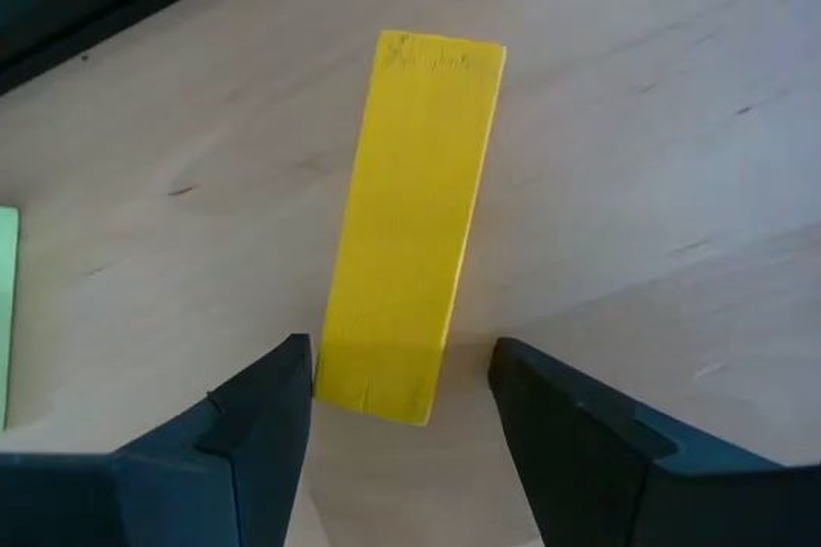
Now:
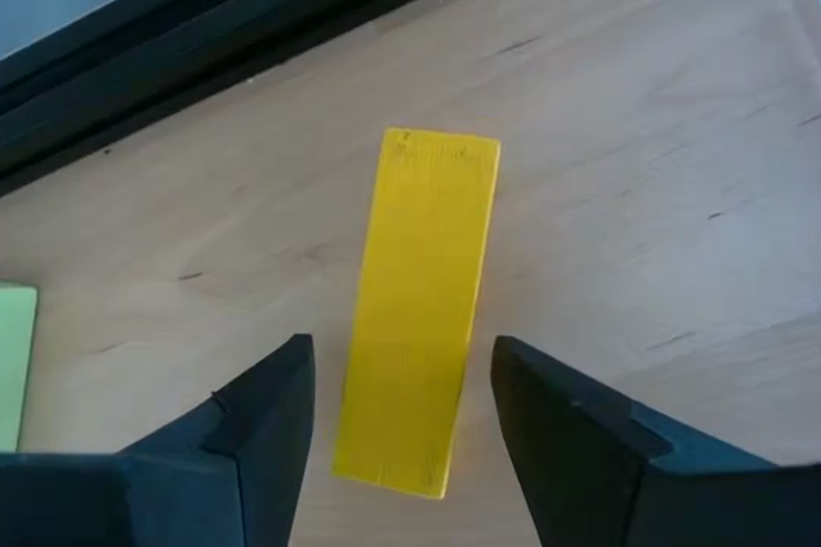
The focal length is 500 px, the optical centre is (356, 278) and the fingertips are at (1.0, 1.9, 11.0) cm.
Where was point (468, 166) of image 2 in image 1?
[469, 74]
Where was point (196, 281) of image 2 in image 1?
[185, 197]
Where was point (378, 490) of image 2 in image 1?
[363, 416]
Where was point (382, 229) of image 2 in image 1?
[371, 150]
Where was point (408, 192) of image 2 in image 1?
[402, 105]
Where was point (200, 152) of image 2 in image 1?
[186, 56]
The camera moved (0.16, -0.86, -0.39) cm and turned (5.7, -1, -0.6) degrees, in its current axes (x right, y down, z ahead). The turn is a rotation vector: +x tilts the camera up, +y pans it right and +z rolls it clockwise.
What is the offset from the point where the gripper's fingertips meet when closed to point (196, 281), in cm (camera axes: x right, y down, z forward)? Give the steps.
In image 1: (185, 197)
Lens distortion: small
Corrected for the turn = (185, 197) rotated by (-5.7, 1, 0.6) degrees = (197, 246)
Shift in y = 246 - 281 = -35 px
Pixels from centre = 246 - 278 = -32 px
Depth = (focal length × move down - pixels from centre × move ahead) / shift = (500 × (-0.86) - (-32) × (-0.39)) / (-35) = (-430 - 12.48) / (-35) = -442.48 / (-35) = 12.6 cm
Right of the camera = (x - centre x) × depth / focal length = (196 - 356) × 12.6 / 500 = -4.0 cm
Down from the camera = (y - centre y) × depth / focal length = (281 - 278) × 12.6 / 500 = 0.1 cm
From the fingertips = (right, down, depth) - fingertips = (-4.0, 0.1, 12.6) - (1.0, 1.9, 11.0) = (-5.0, -1.8, 1.6) cm
Would the fingertips close on that exact spot? no
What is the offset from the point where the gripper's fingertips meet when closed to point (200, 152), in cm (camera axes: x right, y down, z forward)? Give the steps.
In image 1: (186, 56)
Lens distortion: small
Corrected for the turn = (186, 56) rotated by (-5.7, 1, 0.6) degrees = (204, 113)
Shift in y = 113 - 152 = -39 px
Pixels from centre = 113 - 278 = -165 px
Depth = (focal length × move down - pixels from centre × move ahead) / shift = (500 × (-0.86) - (-165) × (-0.39)) / (-39) = (-430 - 64.35) / (-39) = -494.35 / (-39) = 12.7 cm
Right of the camera = (x - centre x) × depth / focal length = (200 - 356) × 12.7 / 500 = -4.0 cm
Down from the camera = (y - centre y) × depth / focal length = (152 - 278) × 12.7 / 500 = -3.2 cm
From the fingertips = (right, down, depth) - fingertips = (-4.0, -3.2, 12.7) - (1.0, 1.9, 11.0) = (-5.0, -5.1, 1.7) cm
Would the fingertips close on that exact spot? no
